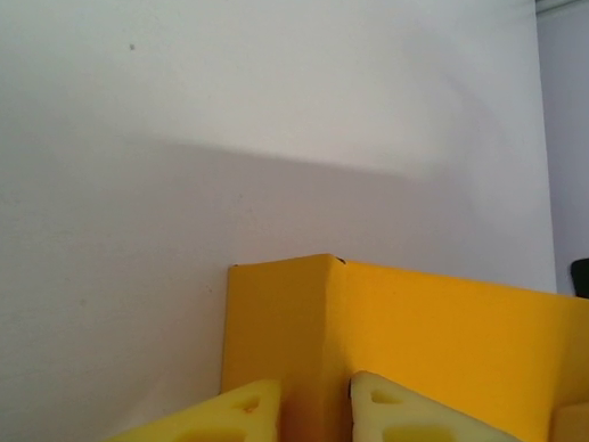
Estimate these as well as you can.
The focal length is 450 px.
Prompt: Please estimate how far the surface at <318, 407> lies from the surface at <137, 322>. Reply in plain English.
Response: Straight line: 4.4 centimetres.

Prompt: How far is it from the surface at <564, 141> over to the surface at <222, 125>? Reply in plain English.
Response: About 62.5 centimetres apart.

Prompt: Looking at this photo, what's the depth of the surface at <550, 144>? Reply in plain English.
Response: Its depth is about 60.7 centimetres.

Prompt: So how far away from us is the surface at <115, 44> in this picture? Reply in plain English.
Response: It's 10.0 centimetres away.

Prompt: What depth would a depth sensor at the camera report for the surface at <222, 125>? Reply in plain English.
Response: The camera is 12.4 centimetres from the surface at <222, 125>.

